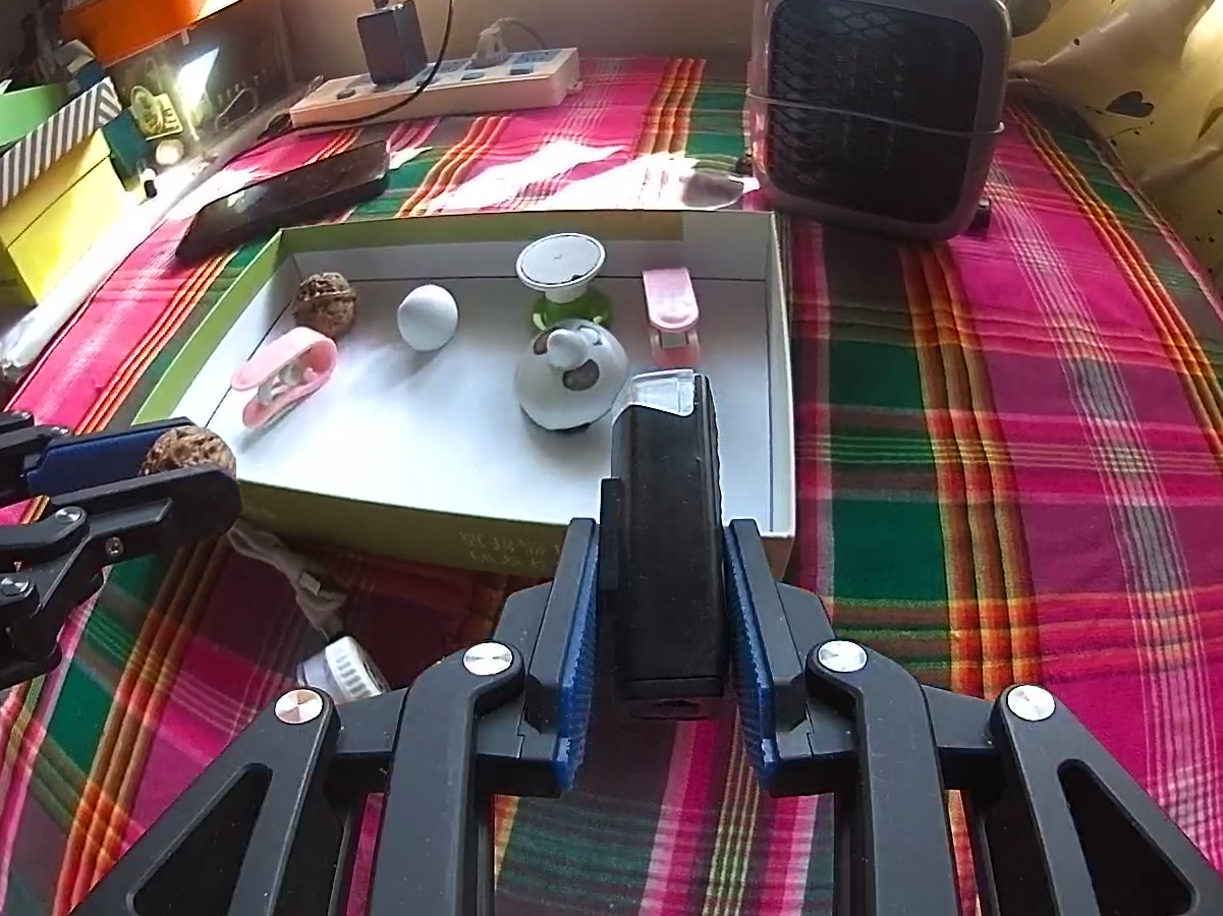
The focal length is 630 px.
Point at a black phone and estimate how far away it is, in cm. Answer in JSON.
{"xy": [284, 197], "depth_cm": 34.7}
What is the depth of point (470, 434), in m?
0.22
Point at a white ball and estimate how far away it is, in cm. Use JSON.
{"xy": [429, 315], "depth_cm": 23.6}
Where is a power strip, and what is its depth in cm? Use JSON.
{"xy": [437, 91], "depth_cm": 42.9}
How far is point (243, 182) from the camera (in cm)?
40.4
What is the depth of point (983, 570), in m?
0.17
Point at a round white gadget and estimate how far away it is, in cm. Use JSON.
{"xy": [571, 376], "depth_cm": 20.9}
